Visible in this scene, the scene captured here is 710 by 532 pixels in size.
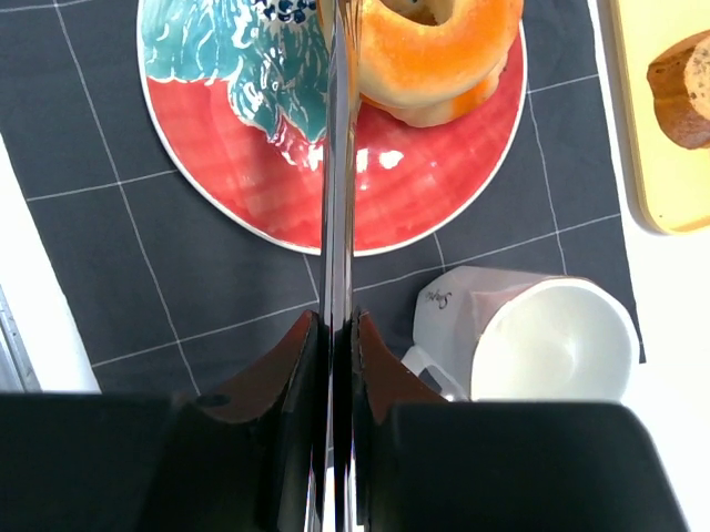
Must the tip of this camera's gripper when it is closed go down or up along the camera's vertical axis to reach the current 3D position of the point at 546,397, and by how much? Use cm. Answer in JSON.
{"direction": "down", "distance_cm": 4.7}

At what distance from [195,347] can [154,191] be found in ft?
0.31

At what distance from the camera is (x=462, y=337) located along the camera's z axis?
0.20 m

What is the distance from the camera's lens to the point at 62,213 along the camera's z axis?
23.9 centimetres

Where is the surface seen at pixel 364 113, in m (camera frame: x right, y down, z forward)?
(0.005, -0.095, 0.260)

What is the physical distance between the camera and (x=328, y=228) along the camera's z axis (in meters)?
0.13

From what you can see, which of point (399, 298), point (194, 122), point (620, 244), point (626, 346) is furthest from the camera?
point (620, 244)

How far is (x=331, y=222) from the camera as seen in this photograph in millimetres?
134

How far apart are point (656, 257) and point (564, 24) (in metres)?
0.18

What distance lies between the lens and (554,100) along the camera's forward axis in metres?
0.29

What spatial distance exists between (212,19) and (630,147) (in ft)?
0.94

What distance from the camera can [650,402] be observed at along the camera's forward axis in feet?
1.12

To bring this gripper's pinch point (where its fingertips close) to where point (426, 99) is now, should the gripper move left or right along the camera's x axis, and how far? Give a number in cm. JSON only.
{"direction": "right", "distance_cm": 3.9}

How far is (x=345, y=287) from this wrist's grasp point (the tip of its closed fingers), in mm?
23

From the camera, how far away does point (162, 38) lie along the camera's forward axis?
0.728 ft

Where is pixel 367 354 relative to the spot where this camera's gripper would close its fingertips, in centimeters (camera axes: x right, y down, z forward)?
(0.9, 0.3, -4.6)

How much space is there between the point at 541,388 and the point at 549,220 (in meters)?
0.13

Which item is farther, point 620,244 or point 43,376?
point 620,244

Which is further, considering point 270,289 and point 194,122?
point 270,289

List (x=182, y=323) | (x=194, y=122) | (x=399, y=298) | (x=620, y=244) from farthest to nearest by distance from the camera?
(x=620, y=244) > (x=399, y=298) > (x=182, y=323) > (x=194, y=122)

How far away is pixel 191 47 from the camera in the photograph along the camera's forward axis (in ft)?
0.76

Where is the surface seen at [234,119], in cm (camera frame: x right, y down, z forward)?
(-6.8, -8.6, 24.3)

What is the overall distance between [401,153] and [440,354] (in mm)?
124

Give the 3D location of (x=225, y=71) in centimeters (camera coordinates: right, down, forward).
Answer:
(-7.2, -11.2, 23.9)

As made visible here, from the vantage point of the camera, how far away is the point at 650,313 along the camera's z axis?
331mm

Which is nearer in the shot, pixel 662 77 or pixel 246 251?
pixel 246 251

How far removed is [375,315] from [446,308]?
0.07 meters
